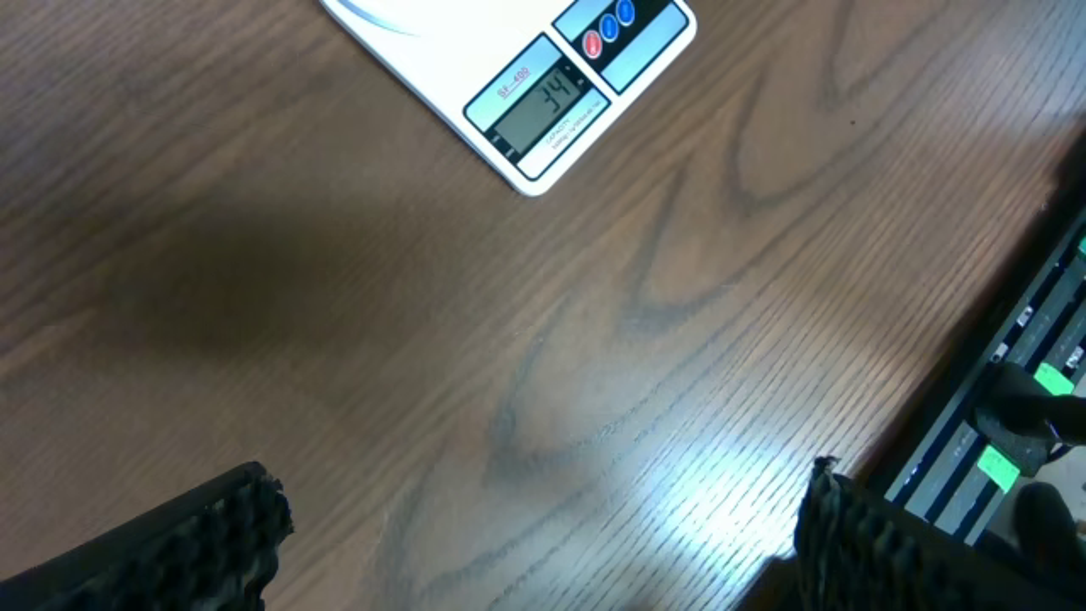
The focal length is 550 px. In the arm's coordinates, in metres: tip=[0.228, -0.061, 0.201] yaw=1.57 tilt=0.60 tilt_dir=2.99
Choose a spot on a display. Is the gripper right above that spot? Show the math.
Display: at (552, 95)
Going straight down, the gripper lands at: (506, 419)
Gap right in the image ≈ 0.022 m
Gap up in the image ≈ 0.179 m
Image right, in the arm's axes = (cos(yaw), sin(yaw)) = (cos(1.57), sin(1.57)) = (0.001, 1.000)
Image up, in the arm's axes = (-sin(yaw), cos(yaw)) = (-1.000, 0.001)
Move = gap right * image right + gap up * image up = 0.022 * (0.001, 1.000) + 0.179 * (-1.000, 0.001) = (-0.179, 0.022) m
Target = tip + move = (0.228, -0.061) + (-0.179, 0.022) = (0.049, -0.039) m
Length of the move = sqrt((-0.179)^2 + 0.022^2) = 0.180 m
Lined up (within 0.02 m)? 0.180 >= 0.02, so no
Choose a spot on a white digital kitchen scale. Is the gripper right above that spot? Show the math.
White digital kitchen scale: at (530, 68)
Going straight down, the gripper lands at: (506, 419)
Gap right in the image ≈ 0.009 m
Gap up in the image ≈ 0.193 m
Image right, in the arm's axes = (cos(yaw), sin(yaw)) = (cos(1.57), sin(1.57)) = (0.001, 1.000)
Image up, in the arm's axes = (-sin(yaw), cos(yaw)) = (-1.000, 0.001)
Move = gap right * image right + gap up * image up = 0.009 * (0.001, 1.000) + 0.193 * (-1.000, 0.001) = (-0.193, 0.009) m
Target = tip + move = (0.228, -0.061) + (-0.193, 0.009) = (0.035, -0.052) m
Length of the move = sqrt((-0.193)^2 + 0.009^2) = 0.193 m
Lined up (within 0.02 m)? 0.193 >= 0.02, so no
